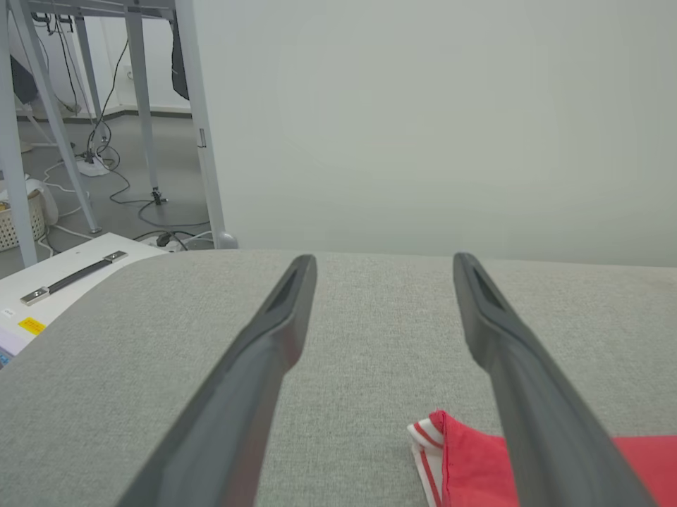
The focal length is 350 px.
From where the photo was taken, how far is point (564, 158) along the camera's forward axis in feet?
1.721

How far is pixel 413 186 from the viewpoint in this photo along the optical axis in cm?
58.8

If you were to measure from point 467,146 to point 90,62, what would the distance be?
1966mm

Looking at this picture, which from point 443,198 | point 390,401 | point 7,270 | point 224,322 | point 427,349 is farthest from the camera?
point 7,270

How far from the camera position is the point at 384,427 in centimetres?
23.0

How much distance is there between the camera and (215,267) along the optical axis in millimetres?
402

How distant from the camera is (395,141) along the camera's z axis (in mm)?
553

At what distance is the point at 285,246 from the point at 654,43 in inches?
26.66

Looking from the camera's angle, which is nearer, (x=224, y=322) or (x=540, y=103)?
(x=224, y=322)

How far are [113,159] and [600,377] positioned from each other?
1920mm

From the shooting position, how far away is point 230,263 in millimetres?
411

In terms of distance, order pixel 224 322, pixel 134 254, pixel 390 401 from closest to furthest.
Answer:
pixel 390 401 < pixel 224 322 < pixel 134 254

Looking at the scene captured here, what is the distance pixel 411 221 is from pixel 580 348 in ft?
1.227

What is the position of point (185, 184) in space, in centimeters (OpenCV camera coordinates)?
(-61.9, -28.5, 144.4)

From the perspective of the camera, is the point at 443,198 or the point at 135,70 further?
the point at 135,70

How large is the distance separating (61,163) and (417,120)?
172.6cm

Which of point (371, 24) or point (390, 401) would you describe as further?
point (371, 24)

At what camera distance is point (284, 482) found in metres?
0.203

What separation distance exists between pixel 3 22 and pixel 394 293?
3.011 feet

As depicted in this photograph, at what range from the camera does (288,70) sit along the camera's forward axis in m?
0.521

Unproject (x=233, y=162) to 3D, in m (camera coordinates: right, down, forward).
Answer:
(-0.181, -0.160, 0.611)

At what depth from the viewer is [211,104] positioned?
56.4 centimetres

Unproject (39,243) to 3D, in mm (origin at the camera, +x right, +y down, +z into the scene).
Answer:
(-861, -30, 1035)
